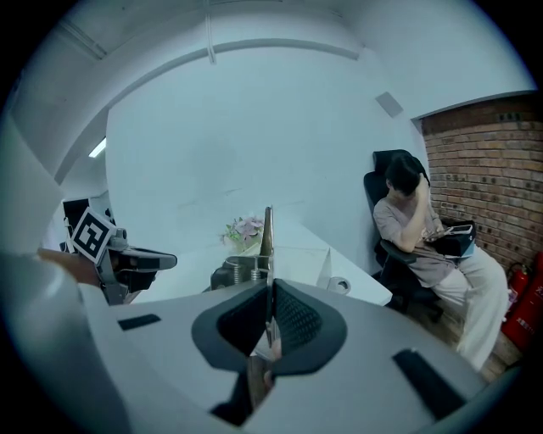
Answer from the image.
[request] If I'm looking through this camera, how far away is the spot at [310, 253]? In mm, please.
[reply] Around 315 mm.
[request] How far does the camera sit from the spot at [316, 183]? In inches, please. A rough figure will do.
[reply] Around 30 in.
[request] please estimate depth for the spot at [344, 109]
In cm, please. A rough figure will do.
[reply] Around 68 cm.
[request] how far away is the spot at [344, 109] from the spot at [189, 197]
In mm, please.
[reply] Around 1198 mm.
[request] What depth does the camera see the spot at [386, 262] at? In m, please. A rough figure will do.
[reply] Around 0.59 m.
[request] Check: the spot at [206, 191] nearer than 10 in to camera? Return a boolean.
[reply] False
